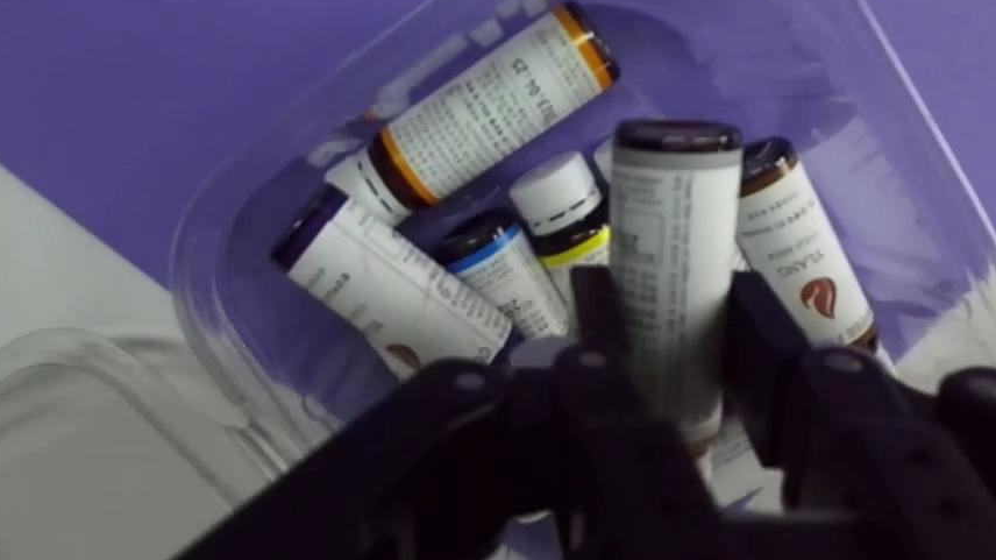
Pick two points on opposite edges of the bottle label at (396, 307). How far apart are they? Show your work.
True size ~ 2.5 cm
Edges: (370, 341), (433, 260)
Apparent size = sqrt((433 - 370)**2 + (341 - 260)**2) = 103 px
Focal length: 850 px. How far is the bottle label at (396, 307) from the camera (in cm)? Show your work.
Depth = focal length * true size / apparent size = 850 * 2.5 / 103 = 20.6 cm
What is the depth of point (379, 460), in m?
0.102
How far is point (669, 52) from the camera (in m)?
0.228
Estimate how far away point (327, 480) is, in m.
0.098
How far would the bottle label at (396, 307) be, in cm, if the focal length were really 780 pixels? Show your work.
Depth = focal length * true size / apparent size = 780 * 2.5 / 103 = 18.9 cm
